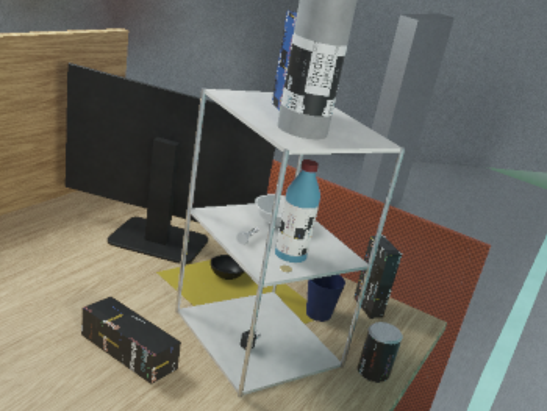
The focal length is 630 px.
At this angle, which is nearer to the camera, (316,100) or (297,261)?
(316,100)

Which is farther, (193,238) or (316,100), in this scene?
(193,238)

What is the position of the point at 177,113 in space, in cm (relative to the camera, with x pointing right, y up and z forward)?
(-22.1, 21.4, 155.4)

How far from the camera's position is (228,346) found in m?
1.326

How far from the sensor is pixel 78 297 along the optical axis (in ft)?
4.649

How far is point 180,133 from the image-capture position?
1571 millimetres

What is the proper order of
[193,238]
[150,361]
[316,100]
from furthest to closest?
1. [193,238]
2. [150,361]
3. [316,100]

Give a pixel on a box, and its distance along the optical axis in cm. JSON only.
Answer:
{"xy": [378, 277], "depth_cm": 148.3}

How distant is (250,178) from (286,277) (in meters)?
0.483

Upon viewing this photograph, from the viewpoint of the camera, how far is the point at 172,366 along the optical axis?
123.0cm

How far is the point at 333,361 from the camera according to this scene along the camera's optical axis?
1.329 m

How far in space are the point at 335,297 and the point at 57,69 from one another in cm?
89.0

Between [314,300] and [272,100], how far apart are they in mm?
486

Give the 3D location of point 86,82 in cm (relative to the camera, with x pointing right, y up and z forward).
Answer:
(-42.9, 28.4, 158.1)

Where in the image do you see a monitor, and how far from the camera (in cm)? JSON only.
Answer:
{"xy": [155, 157], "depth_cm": 158.0}

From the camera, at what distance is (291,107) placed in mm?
1057

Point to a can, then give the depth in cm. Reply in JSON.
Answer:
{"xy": [378, 352], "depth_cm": 126.4}

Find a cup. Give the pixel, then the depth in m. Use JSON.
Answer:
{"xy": [324, 297], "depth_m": 1.436}

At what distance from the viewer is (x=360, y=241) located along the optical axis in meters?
1.942

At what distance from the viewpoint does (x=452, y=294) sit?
1.828 meters

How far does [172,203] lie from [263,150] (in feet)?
0.919
